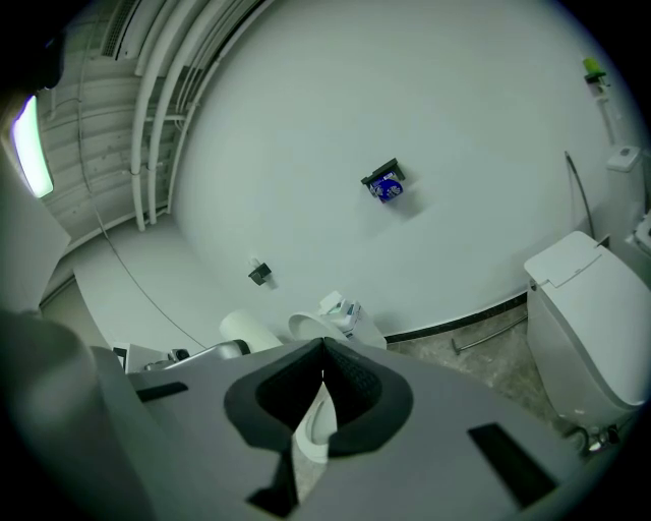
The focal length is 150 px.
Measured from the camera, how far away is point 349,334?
0.60 meters

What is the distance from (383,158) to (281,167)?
55.9 cm

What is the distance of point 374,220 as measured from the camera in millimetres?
744

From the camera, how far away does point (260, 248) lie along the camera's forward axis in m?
1.16

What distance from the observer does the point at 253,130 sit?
0.73 metres

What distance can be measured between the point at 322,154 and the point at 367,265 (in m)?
0.65

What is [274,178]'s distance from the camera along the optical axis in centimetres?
83.9

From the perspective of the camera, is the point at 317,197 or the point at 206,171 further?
the point at 206,171

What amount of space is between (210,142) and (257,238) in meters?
0.90

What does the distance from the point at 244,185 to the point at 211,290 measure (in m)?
1.54

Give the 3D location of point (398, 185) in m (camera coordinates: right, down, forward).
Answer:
(0.279, -0.291, 0.527)

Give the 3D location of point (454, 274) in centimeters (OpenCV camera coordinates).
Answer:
(69.7, 7.1, 69.3)

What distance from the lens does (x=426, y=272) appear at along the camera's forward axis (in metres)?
0.75

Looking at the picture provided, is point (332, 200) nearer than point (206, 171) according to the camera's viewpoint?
Yes

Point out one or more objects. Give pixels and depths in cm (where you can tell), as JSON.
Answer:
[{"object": "holder", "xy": [383, 183], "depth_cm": 54.1}, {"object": "tube", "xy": [246, 330]}]

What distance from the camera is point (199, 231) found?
144.6 centimetres

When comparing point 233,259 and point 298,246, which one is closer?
point 298,246

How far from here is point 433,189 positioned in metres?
0.57
